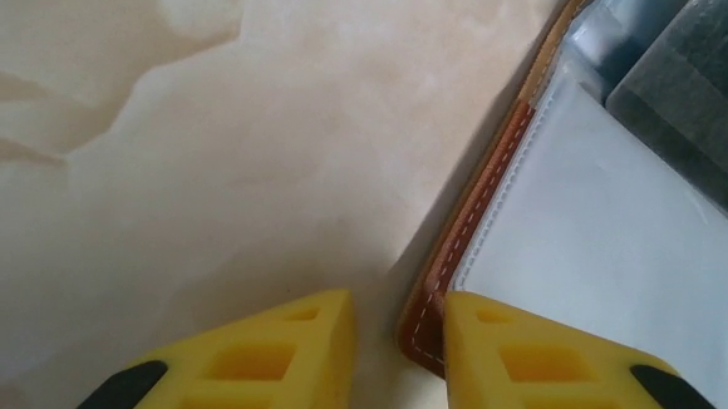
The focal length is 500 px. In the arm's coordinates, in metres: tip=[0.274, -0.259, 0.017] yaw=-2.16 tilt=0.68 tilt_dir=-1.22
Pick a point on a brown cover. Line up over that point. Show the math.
Brown cover: at (422, 316)
Where the gripper would land: (386, 306)
Offset right in the image ≈ 0.007 m
Offset up in the image ≈ -0.001 m
Image right, in the arm's axes = (cos(yaw), sin(yaw)) = (cos(-2.16), sin(-2.16)) = (-0.556, -0.831)
Image up, in the arm's axes = (-sin(yaw), cos(yaw)) = (0.831, -0.556)
Move = offset right · image right + offset up · image up = 0.007 · (-0.556, -0.831) + (-0.001) · (0.831, -0.556) = (-0.005, -0.005) m
New position = tip + move = (0.274, -0.259) + (-0.005, -0.005) = (0.269, -0.264) m
Length of the move = √((-0.005)² + (-0.005)²) = 0.007 m
Lined up before moving (within 0.02 m)? 0.007 < 0.02, so yes
